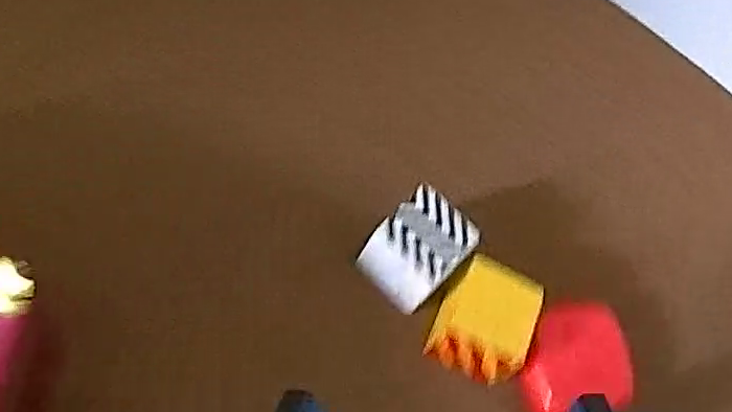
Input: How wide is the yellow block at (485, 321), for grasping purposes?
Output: 1.4 in
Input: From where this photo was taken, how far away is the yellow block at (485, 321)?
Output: 8.8 in
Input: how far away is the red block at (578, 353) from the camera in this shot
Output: 9.5 in
